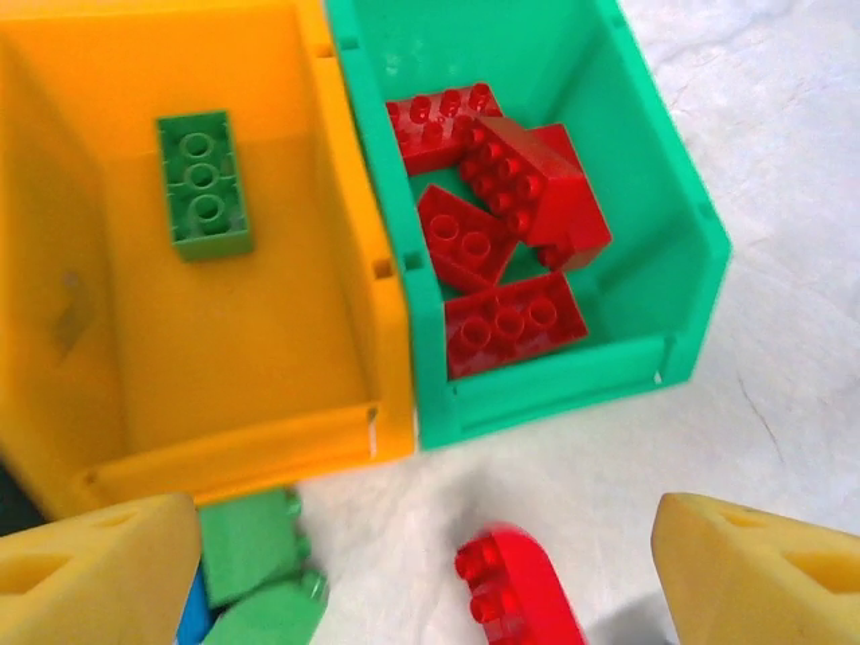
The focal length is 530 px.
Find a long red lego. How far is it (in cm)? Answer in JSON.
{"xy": [432, 124], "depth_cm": 25.1}
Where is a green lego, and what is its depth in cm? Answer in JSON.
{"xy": [210, 227], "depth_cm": 22.2}
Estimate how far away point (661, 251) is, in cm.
21.1
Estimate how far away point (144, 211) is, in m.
0.241
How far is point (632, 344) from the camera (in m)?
0.209
